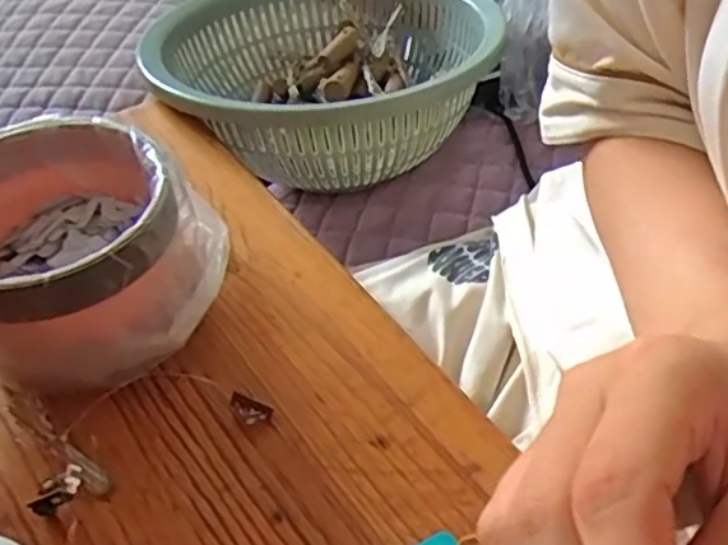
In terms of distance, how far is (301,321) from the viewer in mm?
415

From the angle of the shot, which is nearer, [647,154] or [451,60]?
[647,154]

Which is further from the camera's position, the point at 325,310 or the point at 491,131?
the point at 491,131

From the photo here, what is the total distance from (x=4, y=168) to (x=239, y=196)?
0.130 m

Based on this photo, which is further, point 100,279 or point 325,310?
point 325,310

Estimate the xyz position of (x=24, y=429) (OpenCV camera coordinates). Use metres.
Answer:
(-0.152, 0.071, 0.364)

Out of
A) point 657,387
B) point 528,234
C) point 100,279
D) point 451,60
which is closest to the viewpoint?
point 657,387

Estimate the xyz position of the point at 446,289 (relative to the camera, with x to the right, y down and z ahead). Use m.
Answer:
(0.048, 0.010, 0.429)

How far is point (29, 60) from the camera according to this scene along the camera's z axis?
2.501 feet

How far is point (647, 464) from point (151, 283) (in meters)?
0.281

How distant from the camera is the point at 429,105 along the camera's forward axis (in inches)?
20.32

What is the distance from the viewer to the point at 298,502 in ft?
1.132

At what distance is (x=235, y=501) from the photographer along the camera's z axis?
1.141 feet

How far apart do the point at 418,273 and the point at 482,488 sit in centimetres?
14.4

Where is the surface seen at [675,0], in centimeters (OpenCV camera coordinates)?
(12.0, -10.5, 27.0)

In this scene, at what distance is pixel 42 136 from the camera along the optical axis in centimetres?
40.6

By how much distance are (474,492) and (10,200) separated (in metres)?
0.283

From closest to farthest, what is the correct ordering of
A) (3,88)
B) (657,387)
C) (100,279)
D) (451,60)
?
(657,387), (100,279), (451,60), (3,88)

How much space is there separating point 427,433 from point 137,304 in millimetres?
151

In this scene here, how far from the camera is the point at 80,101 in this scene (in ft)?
2.334

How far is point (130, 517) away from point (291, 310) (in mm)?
130

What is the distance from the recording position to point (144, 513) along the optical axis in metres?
0.347

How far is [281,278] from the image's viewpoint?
1.424ft
